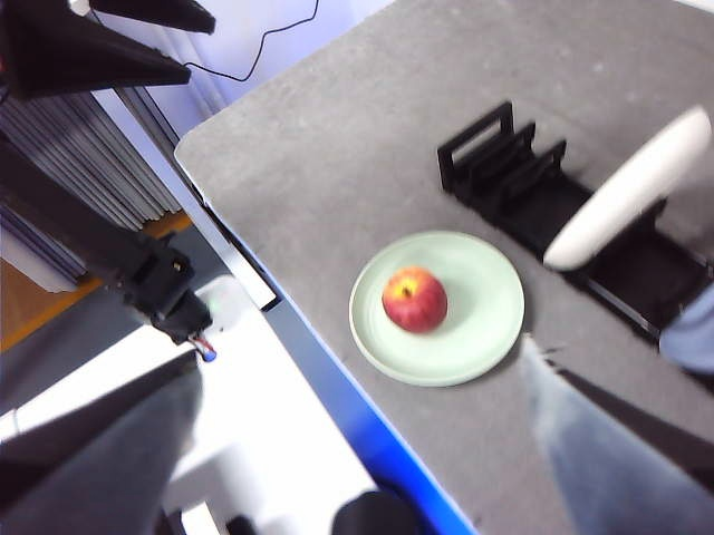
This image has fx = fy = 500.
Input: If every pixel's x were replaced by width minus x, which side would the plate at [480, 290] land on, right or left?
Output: left
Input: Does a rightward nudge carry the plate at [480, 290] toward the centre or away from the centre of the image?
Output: away from the centre
